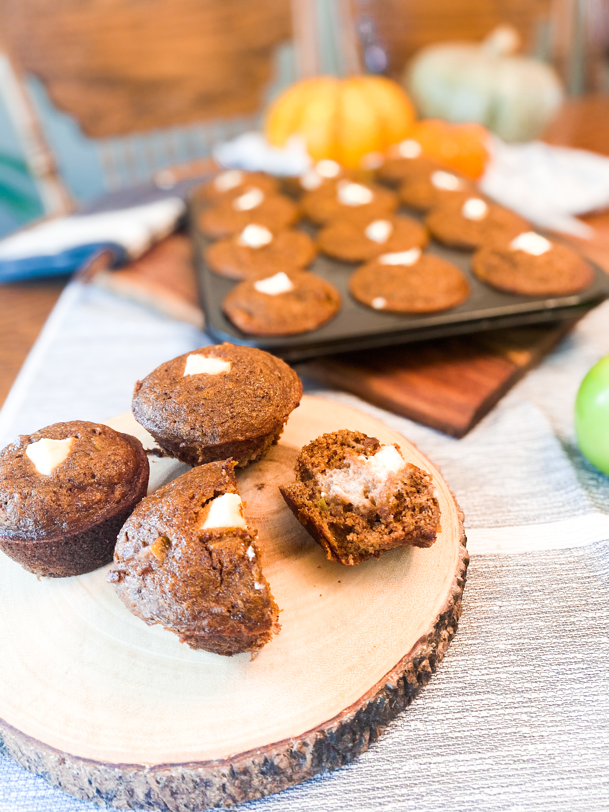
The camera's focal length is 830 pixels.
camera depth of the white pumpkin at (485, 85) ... 0.758 m.
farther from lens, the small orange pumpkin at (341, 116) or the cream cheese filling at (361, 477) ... The small orange pumpkin.
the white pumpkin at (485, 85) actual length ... 0.149 m.
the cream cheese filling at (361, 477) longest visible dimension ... 0.037 m.
